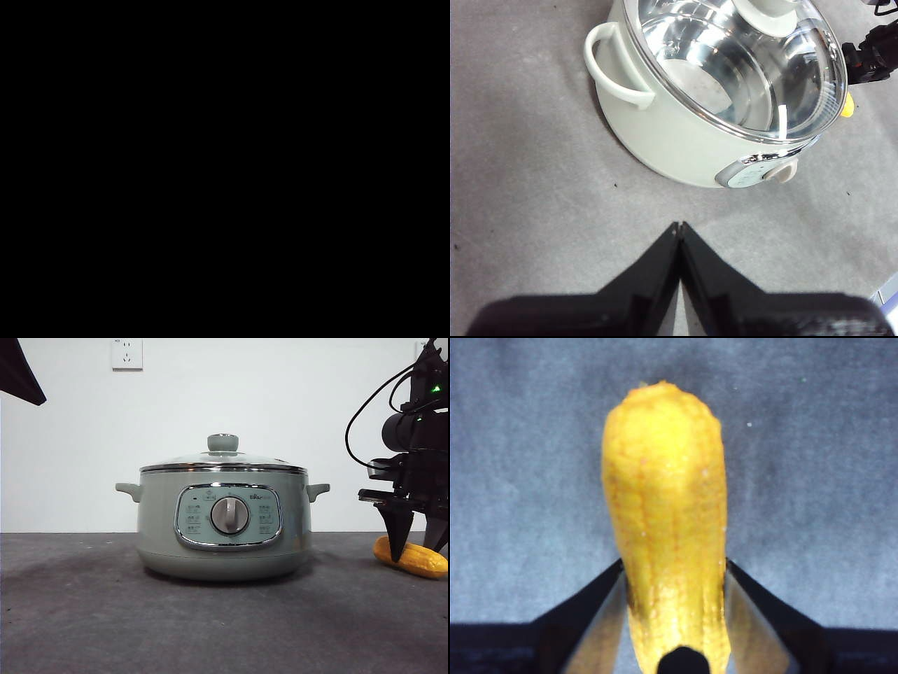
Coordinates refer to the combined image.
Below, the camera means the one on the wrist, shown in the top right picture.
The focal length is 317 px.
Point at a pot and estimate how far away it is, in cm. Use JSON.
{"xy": [660, 140], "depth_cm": 29.0}
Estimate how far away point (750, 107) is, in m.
0.406
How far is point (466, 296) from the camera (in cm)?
26.2
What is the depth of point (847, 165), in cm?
50.3
